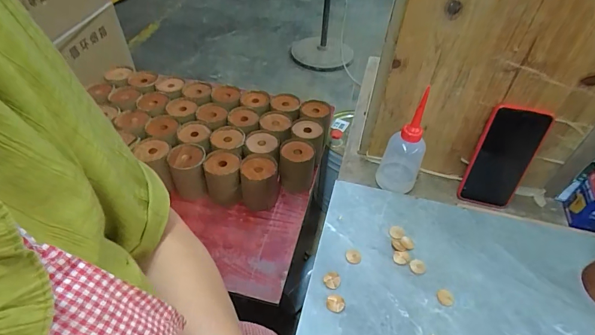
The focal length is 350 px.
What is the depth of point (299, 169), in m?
0.842
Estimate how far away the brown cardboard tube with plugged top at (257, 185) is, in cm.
83.7
